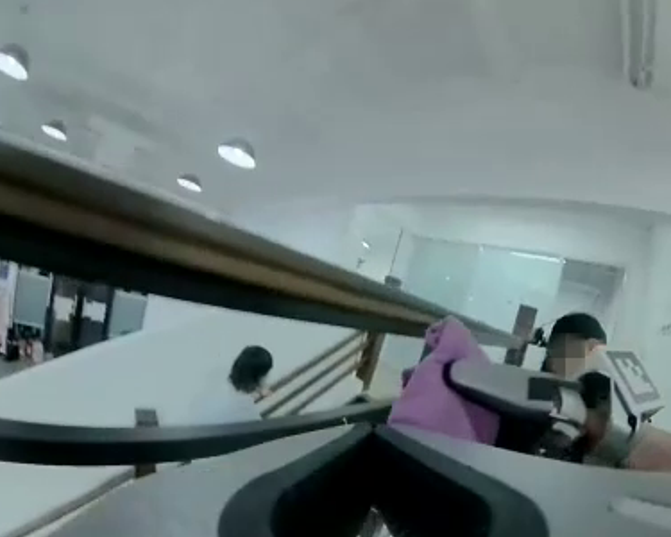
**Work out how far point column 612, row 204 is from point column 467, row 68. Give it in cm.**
Around 198 centimeters, point to point.

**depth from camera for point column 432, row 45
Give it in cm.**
Roughly 222 centimeters from the viewpoint.

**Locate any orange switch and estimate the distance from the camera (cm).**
I'd need a view that shows the orange switch, and this one doesn't.

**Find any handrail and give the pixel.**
column 151, row 246

